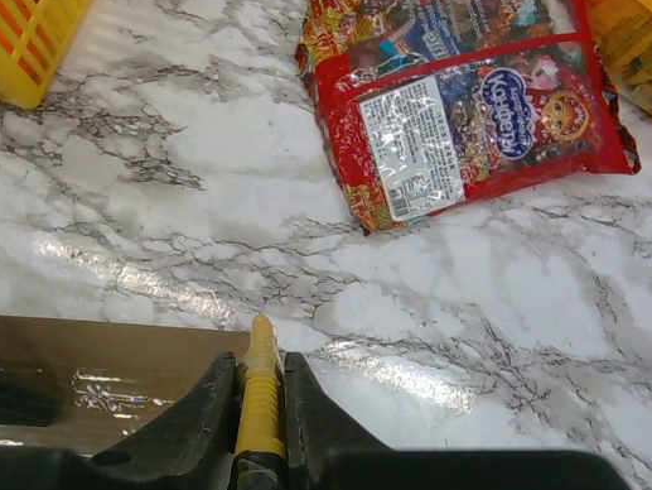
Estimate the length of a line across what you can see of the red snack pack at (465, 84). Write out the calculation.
True size ≈ 22.5 cm
Opposite edges: (318, 118), (596, 55)
Size in the image = √((596 − 318)² + (118 − 55)²) = 285 px
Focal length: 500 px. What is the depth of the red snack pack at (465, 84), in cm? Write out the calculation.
Distance from the camera = focal length × true size ÷ size in the image = 500 × 22.5 ÷ 285 = 39.5 cm
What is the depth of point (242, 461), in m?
0.090
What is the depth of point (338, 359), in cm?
40.0
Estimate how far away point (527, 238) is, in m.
0.416
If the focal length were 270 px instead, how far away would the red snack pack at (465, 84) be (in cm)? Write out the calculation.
Distance from the camera = focal length × true size ÷ size in the image = 270 × 22.5 ÷ 285 = 21.3 cm
